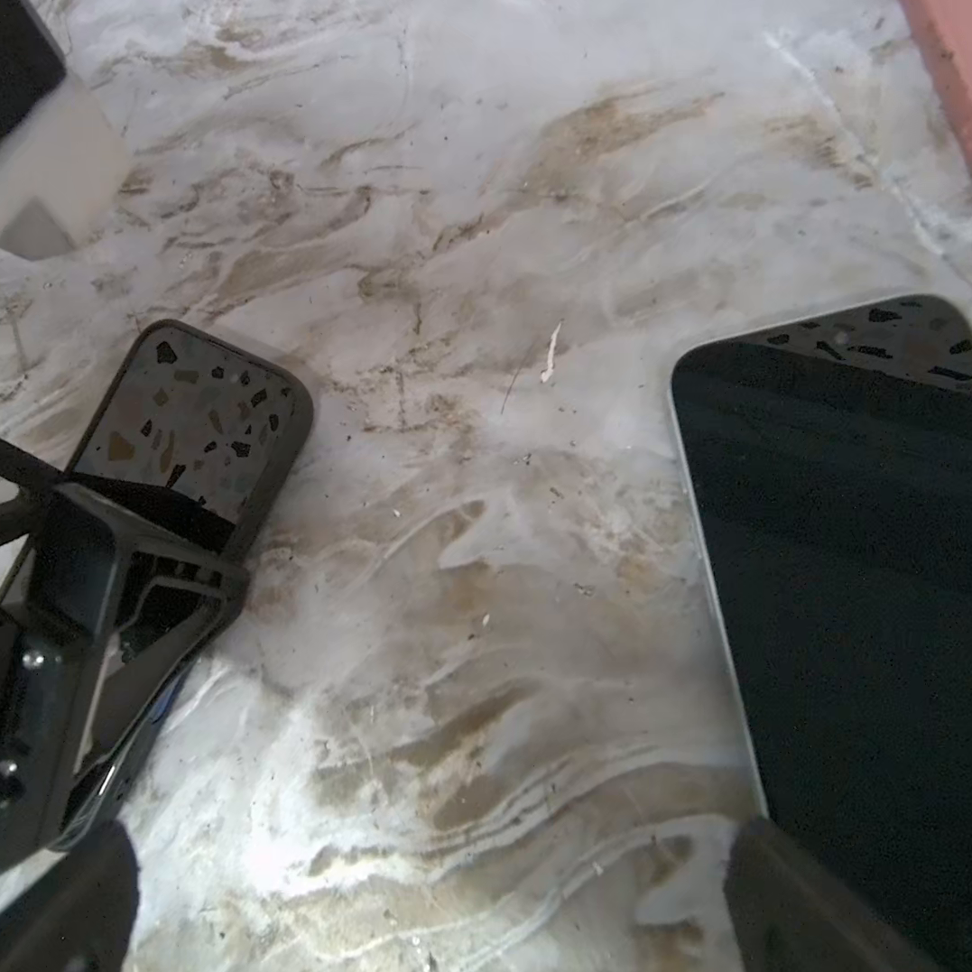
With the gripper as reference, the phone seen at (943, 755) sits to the right.
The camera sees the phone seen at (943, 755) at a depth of 0.13 meters.
